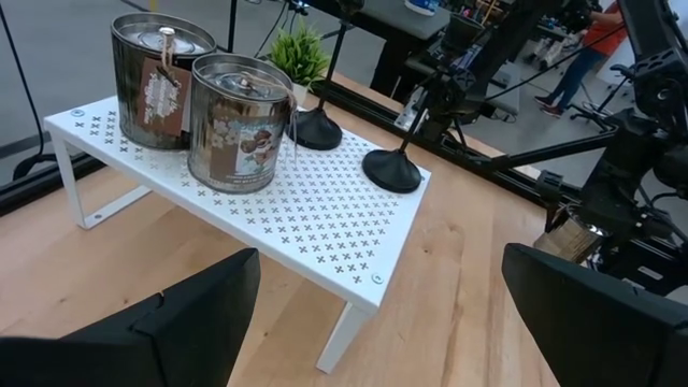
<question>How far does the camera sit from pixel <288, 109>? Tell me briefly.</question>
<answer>10.8 inches.</answer>
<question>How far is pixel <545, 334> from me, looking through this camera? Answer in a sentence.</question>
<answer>I'd estimate 3.4 inches.</answer>
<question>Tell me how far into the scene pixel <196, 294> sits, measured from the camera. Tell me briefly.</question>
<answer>About 2.9 inches from the camera.</answer>
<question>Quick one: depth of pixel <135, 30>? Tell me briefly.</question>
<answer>Looks like 10.6 inches.</answer>
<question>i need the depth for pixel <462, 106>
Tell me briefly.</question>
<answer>Estimated at 26.7 inches.</answer>
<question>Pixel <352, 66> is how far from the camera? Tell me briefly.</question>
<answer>110.1 inches.</answer>
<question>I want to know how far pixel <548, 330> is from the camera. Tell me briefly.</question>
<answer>3.4 inches from the camera.</answer>
